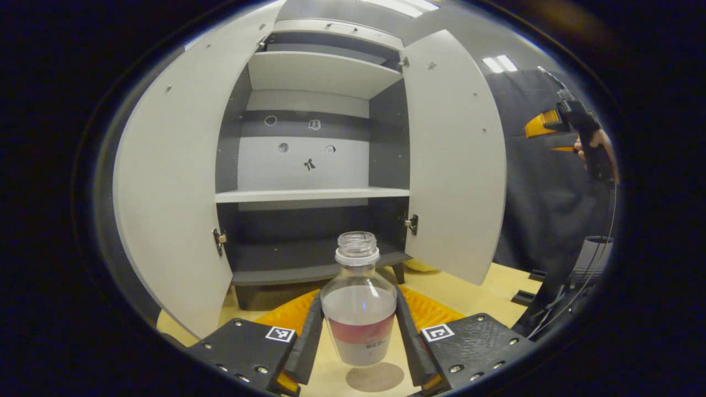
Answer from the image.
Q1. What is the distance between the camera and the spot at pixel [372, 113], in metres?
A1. roughly 0.654 metres

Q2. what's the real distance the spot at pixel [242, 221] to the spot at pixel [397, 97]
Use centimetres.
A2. roughly 70.7 centimetres

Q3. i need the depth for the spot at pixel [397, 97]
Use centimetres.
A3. roughly 49.4 centimetres

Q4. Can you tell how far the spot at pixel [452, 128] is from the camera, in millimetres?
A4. roughly 320 millimetres

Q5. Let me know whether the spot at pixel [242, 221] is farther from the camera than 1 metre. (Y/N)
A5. N

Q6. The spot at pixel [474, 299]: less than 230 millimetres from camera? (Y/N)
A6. N

